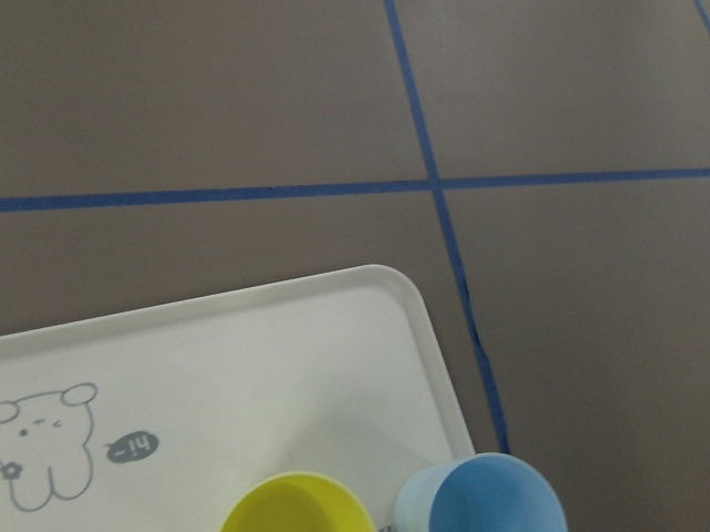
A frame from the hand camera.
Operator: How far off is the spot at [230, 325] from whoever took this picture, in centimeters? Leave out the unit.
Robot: 33.5
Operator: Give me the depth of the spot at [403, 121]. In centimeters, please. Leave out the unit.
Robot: 41.4
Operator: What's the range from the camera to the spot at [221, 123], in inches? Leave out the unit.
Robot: 14.8
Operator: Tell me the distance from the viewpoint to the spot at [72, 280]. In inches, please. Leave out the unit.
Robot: 12.5
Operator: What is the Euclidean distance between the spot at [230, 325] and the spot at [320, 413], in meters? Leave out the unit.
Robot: 0.082
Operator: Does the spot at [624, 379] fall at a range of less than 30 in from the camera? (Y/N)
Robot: Y
